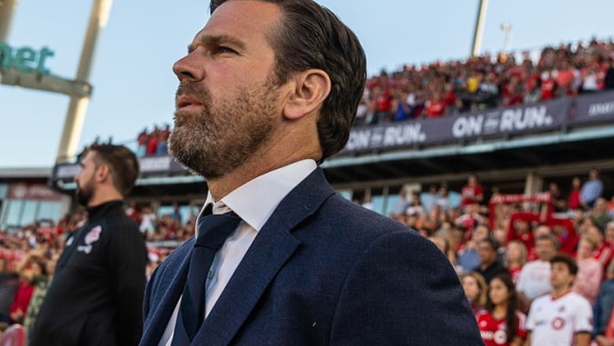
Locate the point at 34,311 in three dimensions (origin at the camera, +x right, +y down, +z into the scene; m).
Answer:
(-3.06, 1.55, 9.67)

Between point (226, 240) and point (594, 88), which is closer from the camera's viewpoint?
point (226, 240)

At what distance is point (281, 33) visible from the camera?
1.77 m

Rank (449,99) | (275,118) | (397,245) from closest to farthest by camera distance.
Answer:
(397,245) → (275,118) → (449,99)

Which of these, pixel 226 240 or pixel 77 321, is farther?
pixel 77 321

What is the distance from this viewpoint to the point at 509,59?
22548 mm

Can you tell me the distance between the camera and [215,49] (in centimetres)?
177

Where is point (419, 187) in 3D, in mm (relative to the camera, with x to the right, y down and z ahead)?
(3153, 420, 24062)

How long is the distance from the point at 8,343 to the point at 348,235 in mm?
4742

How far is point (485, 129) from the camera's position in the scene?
776 inches

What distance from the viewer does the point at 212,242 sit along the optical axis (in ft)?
5.51

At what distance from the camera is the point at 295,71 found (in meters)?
1.77

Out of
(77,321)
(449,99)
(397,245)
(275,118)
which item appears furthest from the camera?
(449,99)

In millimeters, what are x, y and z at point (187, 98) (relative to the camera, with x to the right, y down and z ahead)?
(-244, -153, 1755)

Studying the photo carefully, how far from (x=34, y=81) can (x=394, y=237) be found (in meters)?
41.1

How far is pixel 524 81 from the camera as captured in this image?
19.9 m

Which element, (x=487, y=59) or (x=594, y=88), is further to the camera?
(x=487, y=59)

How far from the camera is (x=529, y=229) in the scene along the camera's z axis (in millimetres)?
11499

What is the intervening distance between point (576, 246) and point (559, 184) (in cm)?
1070

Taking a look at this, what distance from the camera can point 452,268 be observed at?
151 cm

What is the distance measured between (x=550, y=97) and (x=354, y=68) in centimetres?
1762

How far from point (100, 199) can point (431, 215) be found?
10.7 metres

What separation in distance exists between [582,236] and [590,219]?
0.85 m
